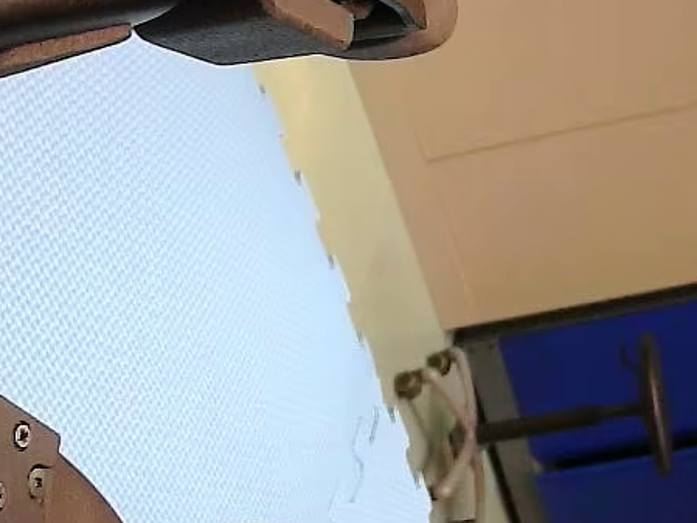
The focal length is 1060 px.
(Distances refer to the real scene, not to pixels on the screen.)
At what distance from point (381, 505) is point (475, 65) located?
6.465 feet

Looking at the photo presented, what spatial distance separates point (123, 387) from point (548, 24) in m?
2.150

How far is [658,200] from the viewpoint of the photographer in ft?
8.292

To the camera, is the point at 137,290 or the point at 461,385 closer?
the point at 137,290

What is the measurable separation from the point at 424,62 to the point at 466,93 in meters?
0.127

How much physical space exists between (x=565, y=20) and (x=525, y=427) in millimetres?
969

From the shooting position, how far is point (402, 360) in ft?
8.368

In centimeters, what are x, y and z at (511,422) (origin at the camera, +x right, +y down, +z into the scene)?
(39.0, 38.0, 245.6)

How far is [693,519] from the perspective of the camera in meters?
3.020

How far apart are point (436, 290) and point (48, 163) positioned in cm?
243.8

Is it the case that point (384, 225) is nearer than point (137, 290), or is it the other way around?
point (137, 290)

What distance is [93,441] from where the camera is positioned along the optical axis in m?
0.388

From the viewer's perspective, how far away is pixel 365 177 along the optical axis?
2.571 meters

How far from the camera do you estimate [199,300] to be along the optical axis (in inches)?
19.39

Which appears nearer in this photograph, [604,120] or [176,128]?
[176,128]

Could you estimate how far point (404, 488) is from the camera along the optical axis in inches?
27.43

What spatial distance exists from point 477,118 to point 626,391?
881 mm

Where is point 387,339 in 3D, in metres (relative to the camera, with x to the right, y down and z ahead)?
(0.092, 0.183, 2.494)

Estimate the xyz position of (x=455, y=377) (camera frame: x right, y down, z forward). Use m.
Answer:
(0.270, 0.290, 2.629)

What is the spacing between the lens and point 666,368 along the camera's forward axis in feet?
9.028

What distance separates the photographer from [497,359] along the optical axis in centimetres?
285.6
